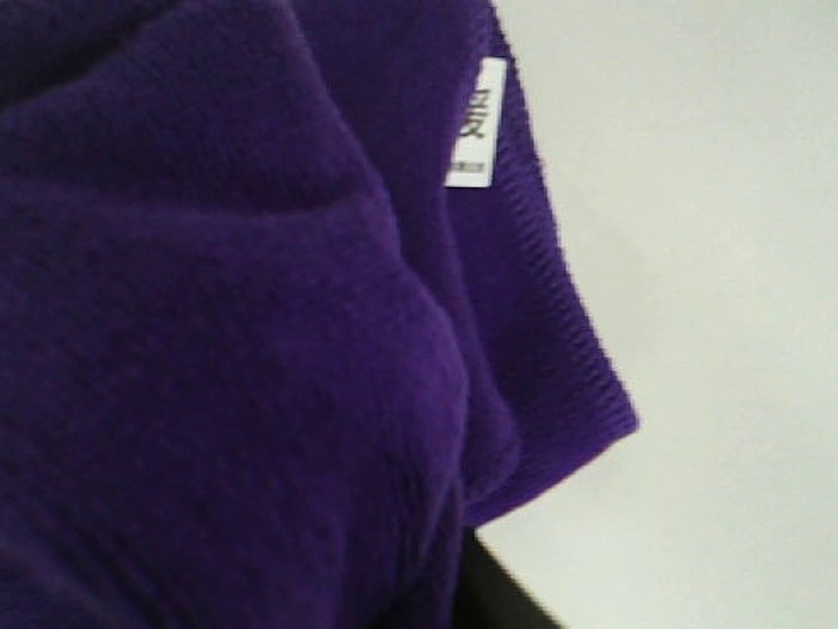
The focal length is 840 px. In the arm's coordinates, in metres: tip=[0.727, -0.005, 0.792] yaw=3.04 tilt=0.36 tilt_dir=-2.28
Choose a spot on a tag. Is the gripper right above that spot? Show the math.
Tag: pixel (480, 121)
Where the gripper would land: (346, 589)
Offset right in the picture: about 0.040 m
Offset up in the picture: about 0.080 m
Picture right, in the arm's axes = (cos(yaw), sin(yaw)) = (cos(3.04), sin(3.04)) = (-0.995, 0.101)
Picture up, in the arm's axes = (-sin(yaw), cos(yaw)) = (-0.101, -0.995)
Move = offset right * picture right + offset up * picture up = 0.040 * (-0.995, 0.101) + 0.080 * (-0.101, -0.995) = (-0.048, -0.076) m
Target = tip + move = (0.727, -0.005) + (-0.048, -0.076) = (0.679, -0.081) m
Length of the move = sqrt((-0.048)^2 + (-0.076)^2) = 0.090 m
Lined up (within 0.02 m)? 0.090 >= 0.02, so no
